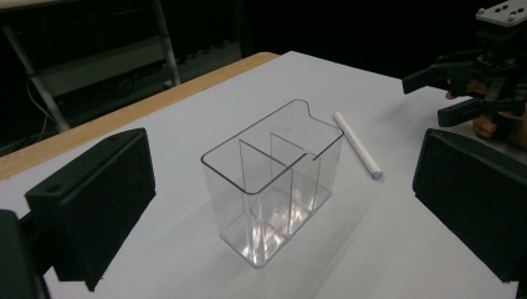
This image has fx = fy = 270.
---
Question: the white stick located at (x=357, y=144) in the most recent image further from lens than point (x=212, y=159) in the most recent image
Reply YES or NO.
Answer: YES

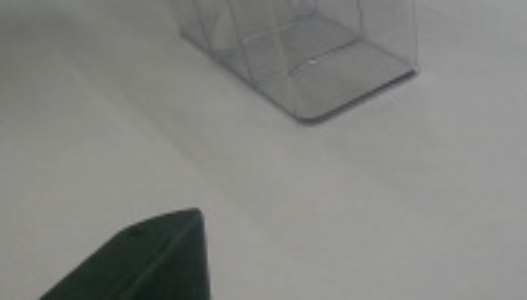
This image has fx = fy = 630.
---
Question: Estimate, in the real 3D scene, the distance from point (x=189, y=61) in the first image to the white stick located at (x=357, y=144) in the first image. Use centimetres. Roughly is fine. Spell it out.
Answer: two hundred forty-two centimetres

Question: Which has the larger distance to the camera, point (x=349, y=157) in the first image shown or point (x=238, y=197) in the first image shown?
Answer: point (x=349, y=157) in the first image shown

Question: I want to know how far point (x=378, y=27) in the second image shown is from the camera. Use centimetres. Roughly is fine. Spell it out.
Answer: twenty-four centimetres

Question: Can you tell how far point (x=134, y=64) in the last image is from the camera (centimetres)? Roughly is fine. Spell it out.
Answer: thirty-two centimetres

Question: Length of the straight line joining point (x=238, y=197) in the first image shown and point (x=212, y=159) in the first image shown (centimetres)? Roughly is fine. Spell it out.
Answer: five centimetres

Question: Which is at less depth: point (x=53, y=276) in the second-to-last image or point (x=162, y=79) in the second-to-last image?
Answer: point (x=53, y=276) in the second-to-last image

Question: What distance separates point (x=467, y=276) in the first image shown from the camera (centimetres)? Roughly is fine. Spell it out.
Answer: twenty-four centimetres

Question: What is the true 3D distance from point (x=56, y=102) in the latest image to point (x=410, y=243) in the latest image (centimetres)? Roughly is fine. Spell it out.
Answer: nineteen centimetres

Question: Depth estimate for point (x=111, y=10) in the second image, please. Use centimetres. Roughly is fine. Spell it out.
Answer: thirty-eight centimetres

